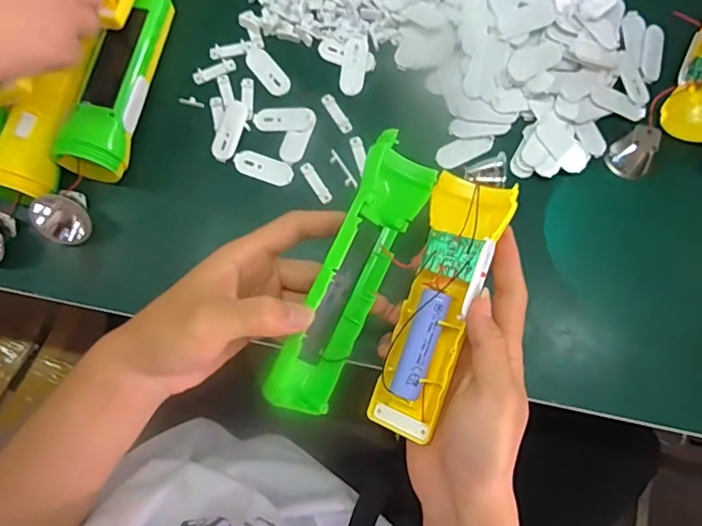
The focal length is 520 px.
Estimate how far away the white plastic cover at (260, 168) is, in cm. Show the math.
Edge pixels: (233, 158), (292, 178)
Actual span ≈ 5.1 cm
Span in pixels = √((292 − 233)² + (178 − 158)²) = 62 px
Depth = focal length × actual span ÷ span in pixels = 520 × 5.1 ÷ 62 = 42.8 cm
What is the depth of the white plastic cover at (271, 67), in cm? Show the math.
Edge pixels: (248, 48), (286, 93)
Actual span ≈ 5.0 cm
Span in pixels = √((286 − 248)² + (93 − 48)²) = 59 px
Depth = focal length × actual span ÷ span in pixels = 520 × 5.0 ÷ 59 = 44.1 cm
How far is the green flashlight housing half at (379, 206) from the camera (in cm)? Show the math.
Edge pixels: (397, 129), (272, 406)
Actual span ≈ 17.2 cm
Span in pixels = √((397 − 272)² + (406 − 129)²) = 304 px
Depth = focal length × actual span ÷ span in pixels = 520 × 17.2 ÷ 304 = 29.4 cm
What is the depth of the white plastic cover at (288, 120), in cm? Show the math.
Edge pixels: (252, 120), (316, 119)
Actual span ≈ 5.3 cm
Span in pixels = √((316 − 252)² + (120 − 119)²) = 64 px
Depth = focal length × actual span ÷ span in pixels = 520 × 5.3 ÷ 64 = 43.1 cm
